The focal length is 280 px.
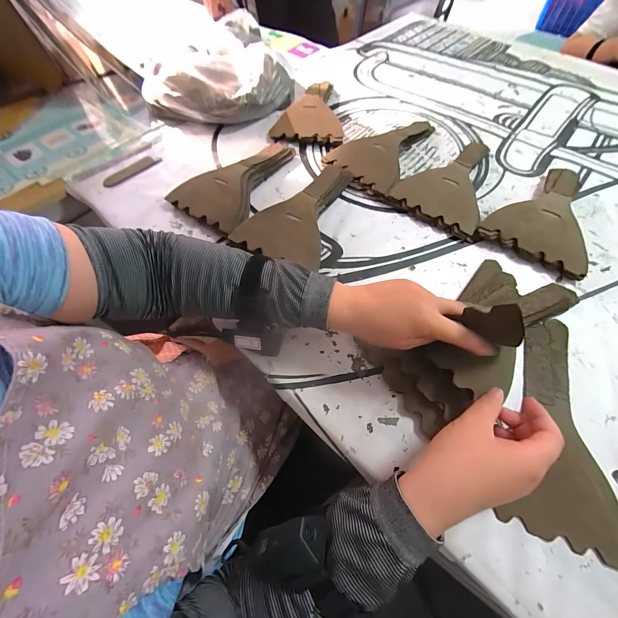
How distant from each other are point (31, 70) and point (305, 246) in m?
0.92

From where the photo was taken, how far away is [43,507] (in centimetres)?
16.3

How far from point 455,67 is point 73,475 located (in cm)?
119.3

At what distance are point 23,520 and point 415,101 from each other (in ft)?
3.12

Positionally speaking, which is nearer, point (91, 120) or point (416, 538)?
point (416, 538)

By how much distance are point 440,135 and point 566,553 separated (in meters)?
0.71

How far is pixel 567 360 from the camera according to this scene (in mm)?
363

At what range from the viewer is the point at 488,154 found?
22.94 inches

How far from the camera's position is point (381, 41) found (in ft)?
3.06

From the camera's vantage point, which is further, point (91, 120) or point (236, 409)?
point (91, 120)

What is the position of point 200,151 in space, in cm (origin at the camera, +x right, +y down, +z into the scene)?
(-23.1, -33.5, 59.6)

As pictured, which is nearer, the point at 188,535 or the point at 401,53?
the point at 188,535

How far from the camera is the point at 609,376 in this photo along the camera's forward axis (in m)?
0.35

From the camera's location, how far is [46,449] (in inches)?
7.07

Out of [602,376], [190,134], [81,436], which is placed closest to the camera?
[81,436]

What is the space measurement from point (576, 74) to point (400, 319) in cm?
110.3

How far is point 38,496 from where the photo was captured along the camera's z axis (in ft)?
0.53

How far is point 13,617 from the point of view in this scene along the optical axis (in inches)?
5.43

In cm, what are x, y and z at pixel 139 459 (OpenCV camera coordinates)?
(-13.7, 12.2, 22.6)

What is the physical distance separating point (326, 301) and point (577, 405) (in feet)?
1.08

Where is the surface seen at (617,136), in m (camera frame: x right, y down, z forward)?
(0.710, -0.395, 0.644)

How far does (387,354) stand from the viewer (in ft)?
1.14

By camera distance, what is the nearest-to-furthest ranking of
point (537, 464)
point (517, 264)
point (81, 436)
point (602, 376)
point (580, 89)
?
point (81, 436) < point (537, 464) < point (602, 376) < point (517, 264) < point (580, 89)
